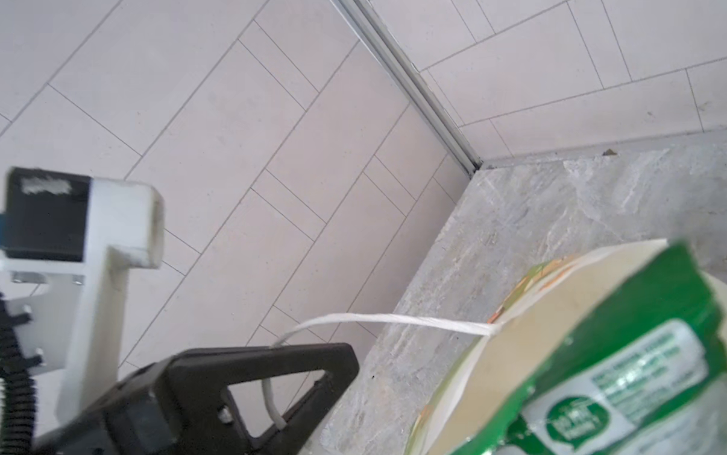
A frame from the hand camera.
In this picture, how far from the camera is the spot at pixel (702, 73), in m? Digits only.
0.451
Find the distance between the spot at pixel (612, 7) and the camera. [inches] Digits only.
18.4
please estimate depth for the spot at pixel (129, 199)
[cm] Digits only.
17.7
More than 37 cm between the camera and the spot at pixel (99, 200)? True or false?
False
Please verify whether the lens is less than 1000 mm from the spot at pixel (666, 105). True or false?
True
